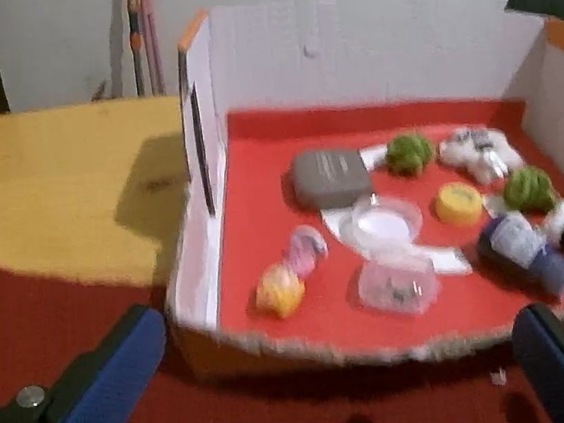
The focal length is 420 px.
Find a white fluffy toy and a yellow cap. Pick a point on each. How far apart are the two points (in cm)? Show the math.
White fluffy toy: pixel (483, 153), depth: about 29.3 cm
Yellow cap: pixel (457, 200), depth: about 25.9 cm
Gap in the image plane: about 4.4 cm
Depth gap = 29.3 - 25.9 = 3.4 cm
Straight-line distance = sqrt(gap in the image plane^2 + depth gap^2) = sqrt(4.4^2 + 3.4^2) = 5.6 cm
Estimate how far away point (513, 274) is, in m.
0.210
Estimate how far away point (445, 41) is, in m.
0.313
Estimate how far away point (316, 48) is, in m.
0.300
